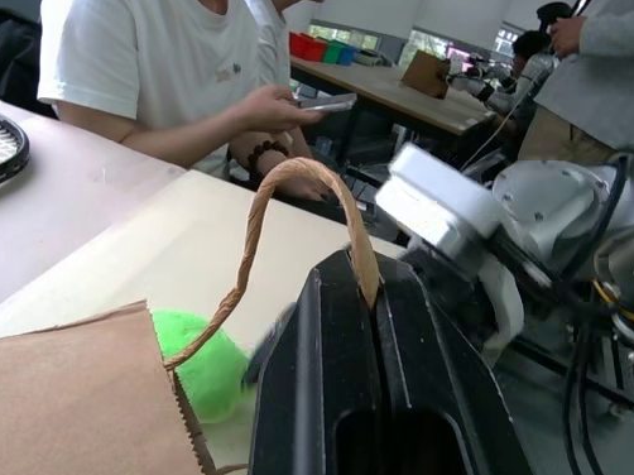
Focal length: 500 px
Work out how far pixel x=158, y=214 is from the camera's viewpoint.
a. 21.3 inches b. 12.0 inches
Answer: a
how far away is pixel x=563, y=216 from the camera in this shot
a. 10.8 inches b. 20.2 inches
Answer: a
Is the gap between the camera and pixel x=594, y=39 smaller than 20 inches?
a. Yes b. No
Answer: b
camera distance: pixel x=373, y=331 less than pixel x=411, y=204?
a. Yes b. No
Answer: a
